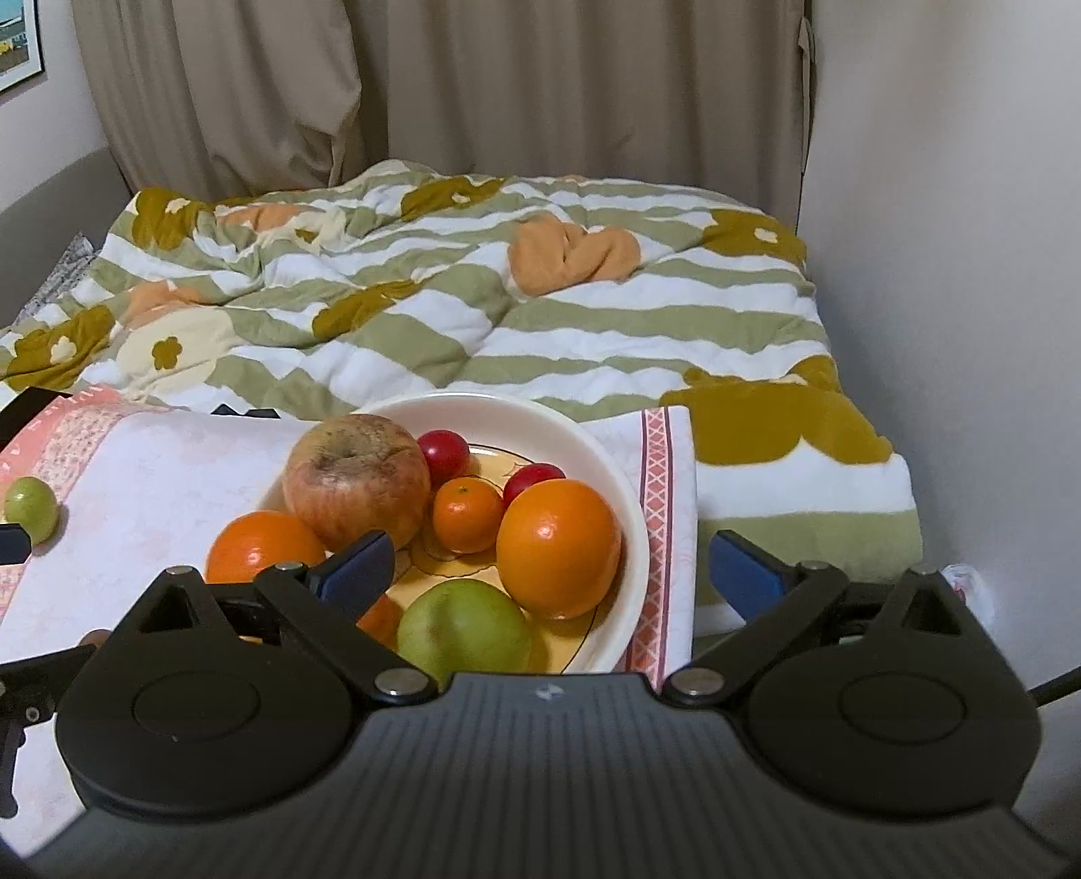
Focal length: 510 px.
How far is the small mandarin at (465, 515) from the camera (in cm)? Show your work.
Actual size ≈ 3.9 cm
Endpoints: (455, 555), (476, 477)
Apparent size = √((476 - 455)² + (555 - 477)²) = 81 px
Depth = focal length × actual size / apparent size = 510 × 3.9 / 81 = 24.6 cm
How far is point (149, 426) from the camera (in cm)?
33.0
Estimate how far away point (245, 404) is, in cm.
59.5
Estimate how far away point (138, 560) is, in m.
0.240
